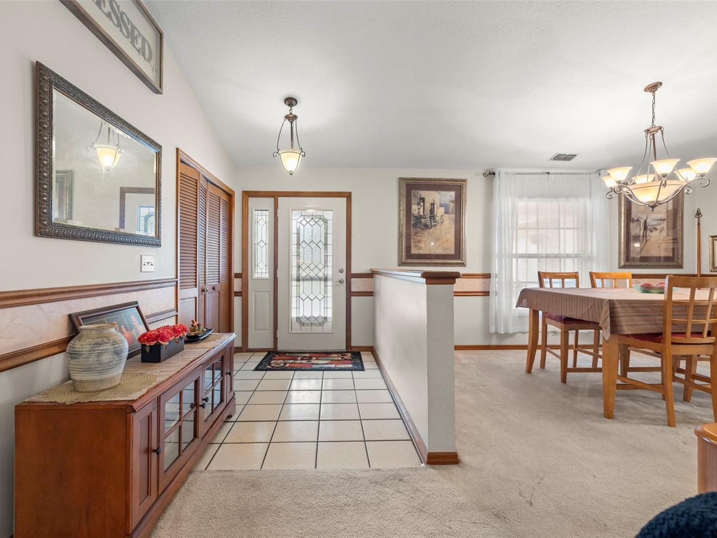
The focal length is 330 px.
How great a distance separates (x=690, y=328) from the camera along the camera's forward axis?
234 cm

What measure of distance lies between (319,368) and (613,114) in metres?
3.97

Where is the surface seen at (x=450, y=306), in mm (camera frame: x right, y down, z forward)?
(510, 206, 1848)

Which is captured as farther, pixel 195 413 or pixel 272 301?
pixel 272 301

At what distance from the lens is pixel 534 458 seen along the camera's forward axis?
1908 mm

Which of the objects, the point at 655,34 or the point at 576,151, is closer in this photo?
the point at 655,34

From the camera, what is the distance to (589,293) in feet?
9.39

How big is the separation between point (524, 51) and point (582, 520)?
3066mm

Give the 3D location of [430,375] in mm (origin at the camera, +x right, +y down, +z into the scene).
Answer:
(399, 595, 1851)

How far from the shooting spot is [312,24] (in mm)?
2345

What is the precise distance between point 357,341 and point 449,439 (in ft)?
8.27

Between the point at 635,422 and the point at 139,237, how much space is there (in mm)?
3584

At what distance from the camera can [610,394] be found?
2406 mm

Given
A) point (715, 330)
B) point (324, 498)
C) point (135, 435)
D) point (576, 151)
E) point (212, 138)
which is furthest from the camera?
point (576, 151)

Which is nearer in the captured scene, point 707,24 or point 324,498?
point 324,498

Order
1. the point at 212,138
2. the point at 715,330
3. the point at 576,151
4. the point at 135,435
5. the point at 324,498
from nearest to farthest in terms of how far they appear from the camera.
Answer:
the point at 135,435 → the point at 324,498 → the point at 715,330 → the point at 212,138 → the point at 576,151

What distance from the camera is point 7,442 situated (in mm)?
1171

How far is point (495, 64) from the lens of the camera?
2764 millimetres

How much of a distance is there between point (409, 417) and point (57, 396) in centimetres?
190

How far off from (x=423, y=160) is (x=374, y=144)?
28.8 inches

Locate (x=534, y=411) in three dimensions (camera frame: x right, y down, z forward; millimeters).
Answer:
(1325, 1075, 2533)

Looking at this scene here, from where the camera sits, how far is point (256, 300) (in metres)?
4.22

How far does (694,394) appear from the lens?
2.92 meters
